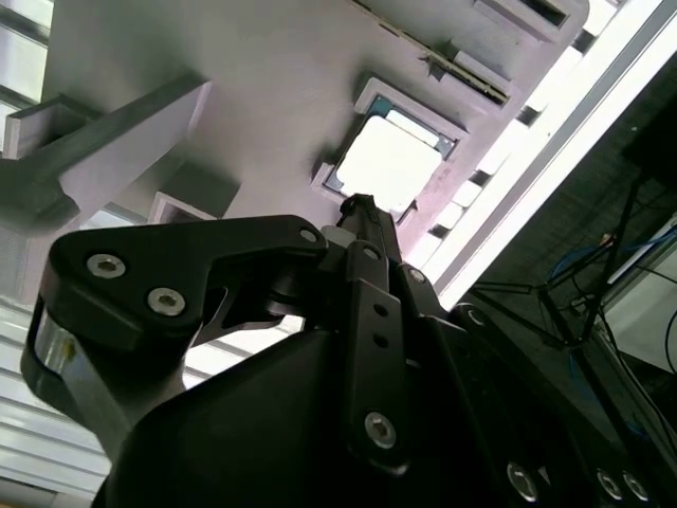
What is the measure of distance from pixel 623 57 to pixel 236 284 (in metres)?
0.216

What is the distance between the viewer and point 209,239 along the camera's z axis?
9.7cm

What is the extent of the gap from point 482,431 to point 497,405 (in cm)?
1.1

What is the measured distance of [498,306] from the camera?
42.20 inches

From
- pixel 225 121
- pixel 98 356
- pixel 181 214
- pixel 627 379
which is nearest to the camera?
pixel 98 356

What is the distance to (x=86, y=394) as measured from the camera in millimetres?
73

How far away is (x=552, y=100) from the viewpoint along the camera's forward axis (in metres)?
0.212

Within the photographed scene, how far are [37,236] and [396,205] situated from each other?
0.539ft

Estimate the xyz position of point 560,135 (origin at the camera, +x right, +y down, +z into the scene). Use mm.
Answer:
(119, -61, 222)

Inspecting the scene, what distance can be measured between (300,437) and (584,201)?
1.286 m

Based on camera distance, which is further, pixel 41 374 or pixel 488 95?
pixel 488 95

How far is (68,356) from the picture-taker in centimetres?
7.7

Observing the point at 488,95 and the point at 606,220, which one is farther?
the point at 606,220

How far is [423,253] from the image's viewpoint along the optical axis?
26.5 centimetres

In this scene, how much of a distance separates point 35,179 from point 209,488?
8.9 cm

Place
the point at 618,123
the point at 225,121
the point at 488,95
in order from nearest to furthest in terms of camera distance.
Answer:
the point at 488,95
the point at 225,121
the point at 618,123

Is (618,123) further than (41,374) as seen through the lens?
Yes

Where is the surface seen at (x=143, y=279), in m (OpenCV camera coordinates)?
(-0.036, 0.005, 0.077)

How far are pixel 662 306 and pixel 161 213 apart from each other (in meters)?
1.382

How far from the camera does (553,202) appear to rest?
1.147m

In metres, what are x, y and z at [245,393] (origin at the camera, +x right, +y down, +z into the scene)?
(-0.015, 0.024, 0.069)

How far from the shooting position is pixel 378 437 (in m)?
0.065

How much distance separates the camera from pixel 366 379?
0.074 m
